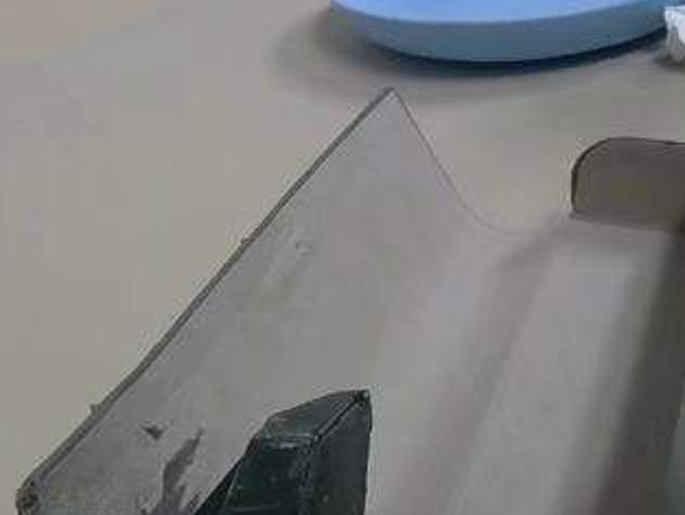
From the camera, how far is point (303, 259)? 197 millimetres
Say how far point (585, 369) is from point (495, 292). 39 millimetres
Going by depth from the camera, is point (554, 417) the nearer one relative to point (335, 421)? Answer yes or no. no
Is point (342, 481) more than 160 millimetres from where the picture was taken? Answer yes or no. no
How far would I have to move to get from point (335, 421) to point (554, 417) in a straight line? 107 millimetres
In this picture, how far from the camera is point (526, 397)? 187 millimetres
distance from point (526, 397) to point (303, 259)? 59 millimetres
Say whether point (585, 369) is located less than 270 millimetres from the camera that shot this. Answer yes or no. yes
